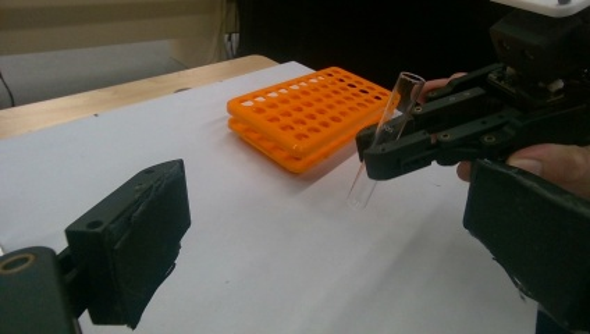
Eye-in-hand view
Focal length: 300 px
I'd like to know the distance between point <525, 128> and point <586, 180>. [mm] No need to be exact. 47
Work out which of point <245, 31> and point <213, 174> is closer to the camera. point <213, 174>
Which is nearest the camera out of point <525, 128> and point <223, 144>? point <525, 128>
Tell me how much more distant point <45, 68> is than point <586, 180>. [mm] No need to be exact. 1550
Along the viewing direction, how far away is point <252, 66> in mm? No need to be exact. 626
